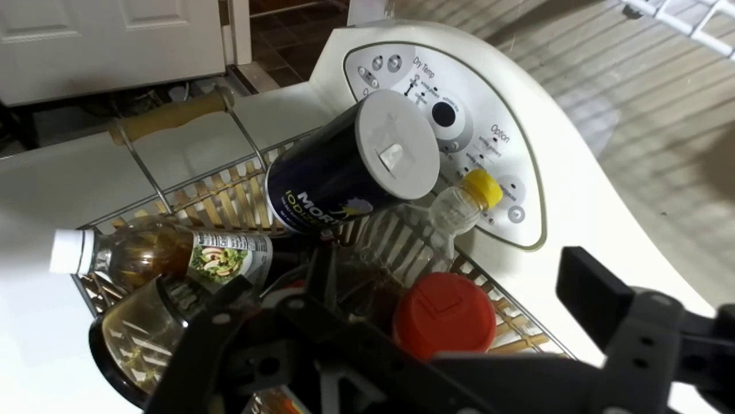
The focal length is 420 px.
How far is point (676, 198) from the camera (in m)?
0.62
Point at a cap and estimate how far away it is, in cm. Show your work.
Pixel: (445, 314)
Endpoints: (393, 321), (492, 308)
Apparent size = sqrt((492 - 393)^2 + (321 - 308)^2) = 100 px
Actual size ≈ 6.7 cm
Distance from the camera = focal length * actual size / apparent size = 420 * 6.7 / 100 = 28.1 cm
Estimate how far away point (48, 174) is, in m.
0.46
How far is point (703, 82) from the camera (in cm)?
54.6
